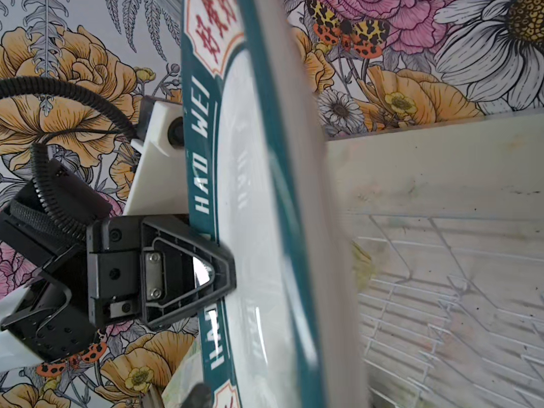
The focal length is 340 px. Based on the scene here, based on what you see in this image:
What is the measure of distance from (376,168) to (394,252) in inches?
8.05

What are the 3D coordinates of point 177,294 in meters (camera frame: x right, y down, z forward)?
(-0.059, 0.053, 0.212)

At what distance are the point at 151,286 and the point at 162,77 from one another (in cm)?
71.1

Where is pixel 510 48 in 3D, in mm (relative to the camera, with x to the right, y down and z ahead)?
(318, -193, 453)

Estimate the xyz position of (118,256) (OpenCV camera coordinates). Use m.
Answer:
(-0.096, 0.031, 0.216)

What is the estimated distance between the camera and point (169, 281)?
211mm

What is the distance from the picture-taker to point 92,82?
749mm

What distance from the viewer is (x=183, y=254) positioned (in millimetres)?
214

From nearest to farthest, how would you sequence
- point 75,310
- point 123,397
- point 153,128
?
point 153,128
point 75,310
point 123,397

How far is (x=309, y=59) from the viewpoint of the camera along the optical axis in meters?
0.720

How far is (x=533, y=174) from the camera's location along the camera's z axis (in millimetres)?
427

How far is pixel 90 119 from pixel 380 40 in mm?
605

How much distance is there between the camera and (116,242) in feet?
0.699

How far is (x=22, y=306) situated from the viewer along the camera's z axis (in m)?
0.307

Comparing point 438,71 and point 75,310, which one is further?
point 438,71

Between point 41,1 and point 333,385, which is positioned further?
point 41,1

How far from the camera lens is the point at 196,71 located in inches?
5.99

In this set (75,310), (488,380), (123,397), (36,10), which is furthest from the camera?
(123,397)

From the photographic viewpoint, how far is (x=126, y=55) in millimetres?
775

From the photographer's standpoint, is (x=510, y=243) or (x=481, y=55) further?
(x=481, y=55)

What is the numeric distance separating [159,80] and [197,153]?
2.356ft

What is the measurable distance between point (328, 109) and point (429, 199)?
1.255ft

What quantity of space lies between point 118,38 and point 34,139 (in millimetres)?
270
